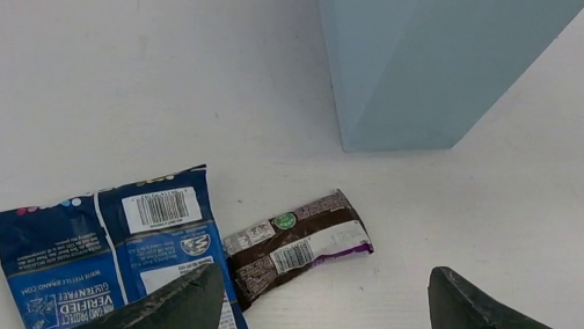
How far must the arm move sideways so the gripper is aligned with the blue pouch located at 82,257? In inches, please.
left by 6.6

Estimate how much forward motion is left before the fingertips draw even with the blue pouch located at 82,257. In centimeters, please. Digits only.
9.1

